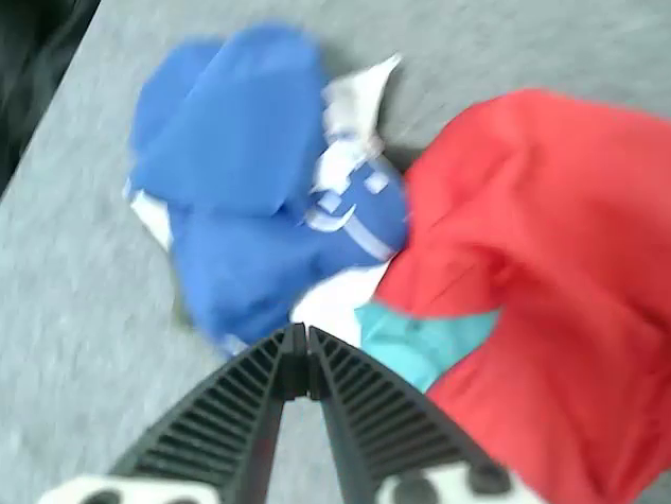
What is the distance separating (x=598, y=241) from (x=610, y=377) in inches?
2.60

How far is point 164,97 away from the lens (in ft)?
0.94

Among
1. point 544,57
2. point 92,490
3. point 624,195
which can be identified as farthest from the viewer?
point 544,57

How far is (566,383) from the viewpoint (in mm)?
244

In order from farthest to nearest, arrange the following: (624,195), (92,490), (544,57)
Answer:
(544,57) → (624,195) → (92,490)

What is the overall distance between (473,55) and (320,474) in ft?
0.94

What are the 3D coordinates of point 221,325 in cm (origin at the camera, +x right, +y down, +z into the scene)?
(-6.0, 3.8, 25.2)

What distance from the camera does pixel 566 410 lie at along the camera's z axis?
9.49 inches

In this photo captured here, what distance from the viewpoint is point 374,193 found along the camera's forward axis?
262mm

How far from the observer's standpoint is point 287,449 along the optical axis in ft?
1.00

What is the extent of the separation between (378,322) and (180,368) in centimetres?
14.1

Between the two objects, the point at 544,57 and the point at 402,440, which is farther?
the point at 544,57

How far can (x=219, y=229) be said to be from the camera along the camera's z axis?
9.73 inches

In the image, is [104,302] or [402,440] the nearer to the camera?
[402,440]

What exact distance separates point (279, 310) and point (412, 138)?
0.15 metres

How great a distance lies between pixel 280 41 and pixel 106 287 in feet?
0.67

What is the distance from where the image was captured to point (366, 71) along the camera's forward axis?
324 millimetres

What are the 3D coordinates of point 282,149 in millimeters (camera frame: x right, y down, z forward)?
(-27, -53, 247)

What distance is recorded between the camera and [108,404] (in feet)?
1.05

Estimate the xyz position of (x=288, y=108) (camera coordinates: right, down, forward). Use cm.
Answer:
(-2.5, -7.6, 25.6)

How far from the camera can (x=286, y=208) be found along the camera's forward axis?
0.25 metres

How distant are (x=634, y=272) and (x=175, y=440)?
0.23 metres
